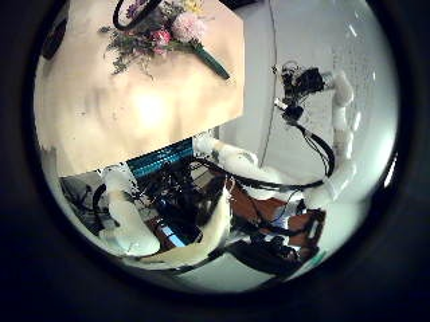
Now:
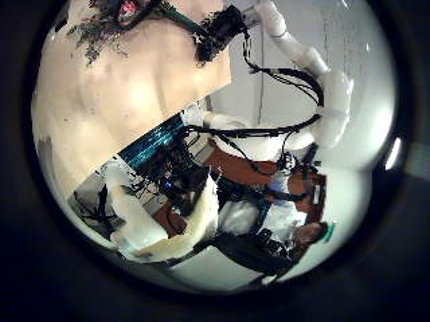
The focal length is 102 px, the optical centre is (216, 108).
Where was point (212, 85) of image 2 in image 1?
[225, 116]
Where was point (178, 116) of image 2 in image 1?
[189, 139]
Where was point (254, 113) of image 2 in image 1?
[261, 144]
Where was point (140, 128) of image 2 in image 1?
[152, 143]
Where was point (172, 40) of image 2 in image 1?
[196, 74]
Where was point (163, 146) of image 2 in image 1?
[168, 165]
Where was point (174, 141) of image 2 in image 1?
[179, 162]
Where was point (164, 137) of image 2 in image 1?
[172, 156]
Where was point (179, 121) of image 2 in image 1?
[189, 144]
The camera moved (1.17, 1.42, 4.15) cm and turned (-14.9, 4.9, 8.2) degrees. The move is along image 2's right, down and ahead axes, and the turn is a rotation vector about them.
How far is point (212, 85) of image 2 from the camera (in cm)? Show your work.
Same point in image 1: (225, 116)
Lens distortion: small
Corrected for the turn = (225, 116) rotated by (14.9, -4.9, -8.2) degrees = (215, 89)
Disparity in y = 89 - 85 = 4 px, too small to triangulate
Depth ≈ 58.4 cm
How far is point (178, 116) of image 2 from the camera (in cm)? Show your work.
Same point in image 1: (189, 139)
Lens distortion: small
Corrected for the turn = (189, 139) rotated by (14.9, -4.9, -8.2) degrees = (184, 116)
Disparity in x = 184 - 178 = 6 px, too small to triangulate
Depth ≈ 47.2 cm
